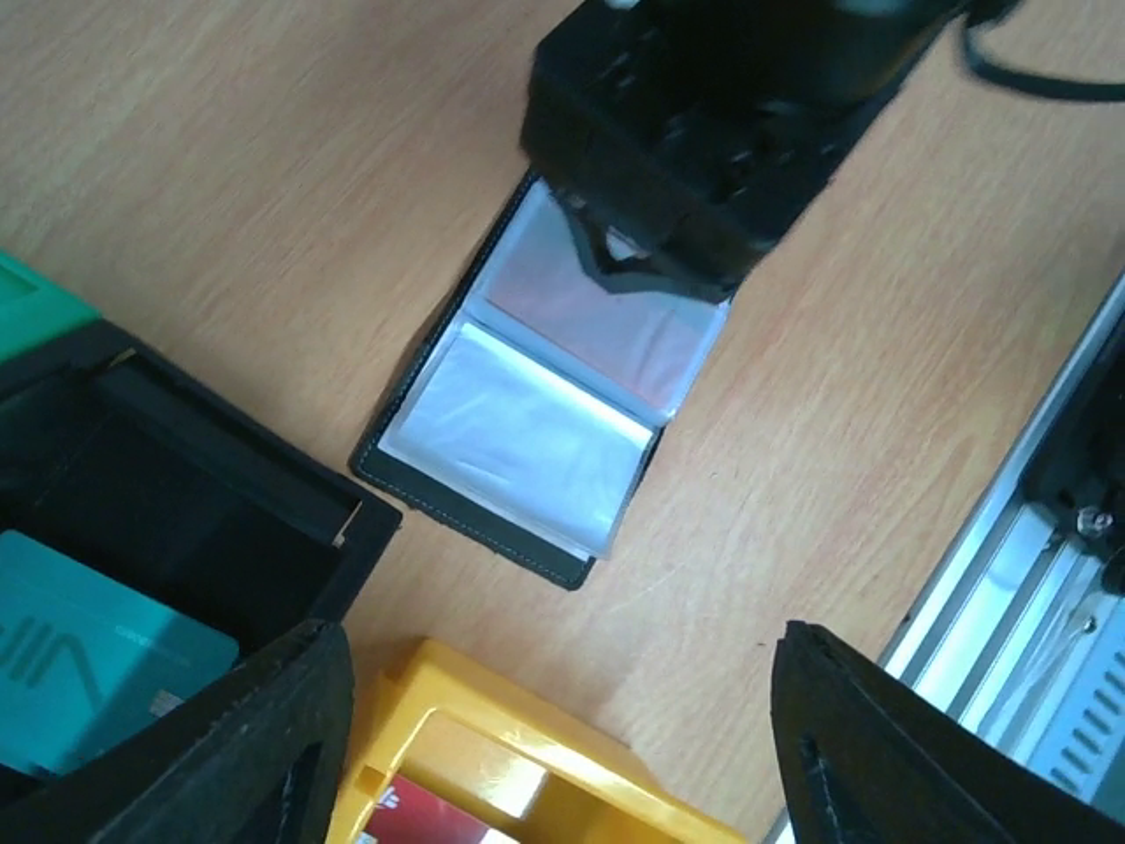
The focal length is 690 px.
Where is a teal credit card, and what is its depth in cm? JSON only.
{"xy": [99, 660], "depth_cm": 22.9}
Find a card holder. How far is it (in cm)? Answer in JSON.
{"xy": [517, 431], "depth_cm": 26.9}
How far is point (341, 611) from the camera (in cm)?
20.1
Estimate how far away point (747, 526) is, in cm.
30.2
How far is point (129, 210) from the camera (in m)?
0.255
